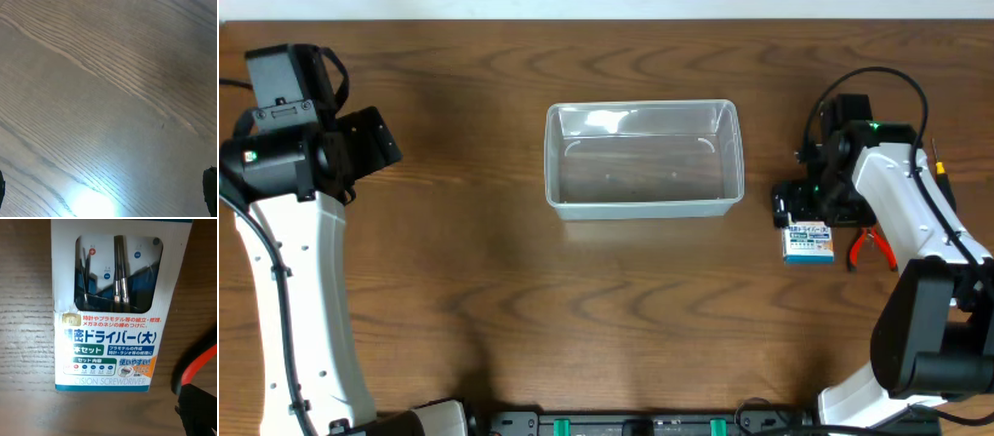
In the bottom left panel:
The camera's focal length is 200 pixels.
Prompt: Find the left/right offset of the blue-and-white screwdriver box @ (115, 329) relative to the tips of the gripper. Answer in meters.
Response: right 0.022

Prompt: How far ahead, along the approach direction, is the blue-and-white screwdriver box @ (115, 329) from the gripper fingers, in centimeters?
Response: 4.8

